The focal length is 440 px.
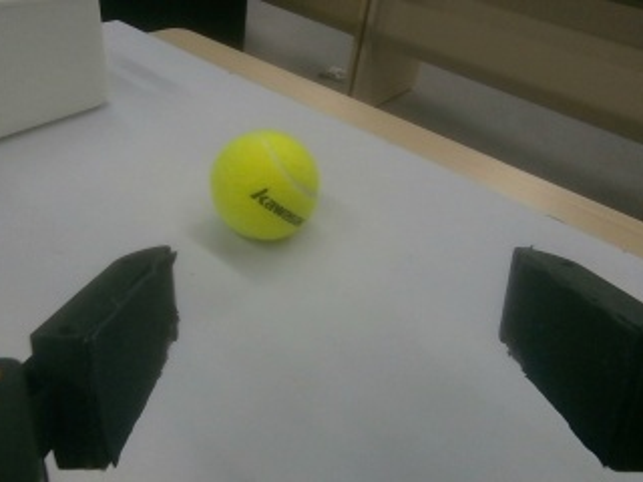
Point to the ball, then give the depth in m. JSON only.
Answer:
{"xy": [266, 185], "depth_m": 0.246}

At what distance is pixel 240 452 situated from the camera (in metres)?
0.19

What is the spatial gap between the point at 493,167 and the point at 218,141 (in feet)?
0.86

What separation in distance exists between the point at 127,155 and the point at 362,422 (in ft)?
0.85

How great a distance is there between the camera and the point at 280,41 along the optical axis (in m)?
2.48

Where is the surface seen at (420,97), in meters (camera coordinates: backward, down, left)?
(-2.166, -0.706, -0.485)

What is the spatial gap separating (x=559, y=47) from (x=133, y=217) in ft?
5.30

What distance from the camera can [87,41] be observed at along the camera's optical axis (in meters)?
0.33

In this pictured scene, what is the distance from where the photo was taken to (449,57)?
1.61 metres

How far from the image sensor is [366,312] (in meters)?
0.26

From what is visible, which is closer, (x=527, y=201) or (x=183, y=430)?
(x=183, y=430)

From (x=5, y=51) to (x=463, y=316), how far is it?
1.156ft

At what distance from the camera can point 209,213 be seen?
0.972 ft

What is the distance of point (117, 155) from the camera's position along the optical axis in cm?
32.8

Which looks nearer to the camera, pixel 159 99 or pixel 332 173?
pixel 332 173

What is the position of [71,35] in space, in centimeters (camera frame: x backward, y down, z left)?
(-32.0, -15.7, 19.0)

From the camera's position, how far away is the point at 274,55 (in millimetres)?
2322

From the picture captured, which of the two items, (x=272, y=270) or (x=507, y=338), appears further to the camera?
(x=272, y=270)
